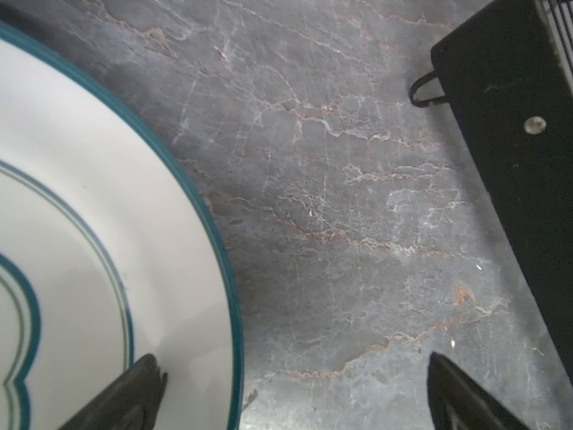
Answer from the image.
The range from the camera to the surface at [92, 42] is 11 cm.
The surface at [519, 237] sits 17 cm from the camera.
In this image, the depth of the surface at [166, 374] is roughly 10 cm.
From the camera's viewpoint, the closer of the surface at [37, 207] and the surface at [402, 313] is the surface at [37, 207].
